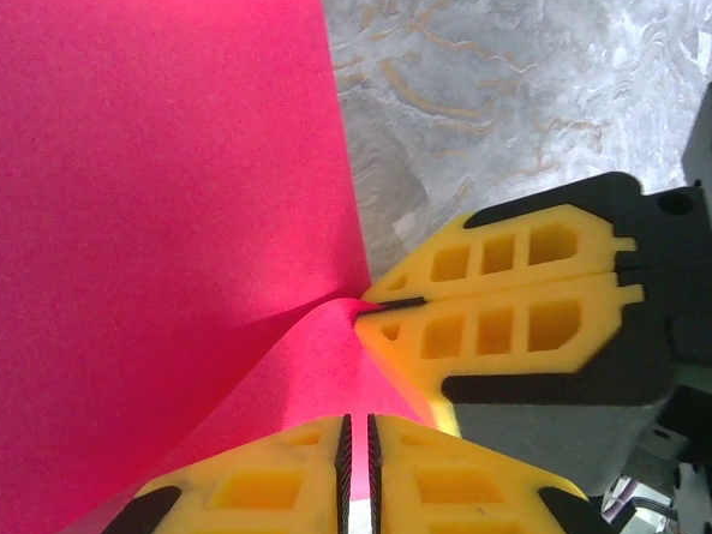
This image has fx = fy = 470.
d(the spot at x=702, y=347, the spot at x=245, y=385) (millimeters) = 86
viewer distance to the spot at x=301, y=349 (millimeters) = 114
lens-to-spot at x=629, y=221 distance (millimeters) = 94
depth of the spot at x=121, y=186 (millimeters) = 78
nearest to cam (the spot at x=245, y=385|the spot at x=364, y=289) = spot at x=245, y=385
the spot at x=702, y=347 depth (from camera) (millimeters) = 73
camera-to-spot at x=359, y=450 distance (millimeters) = 136
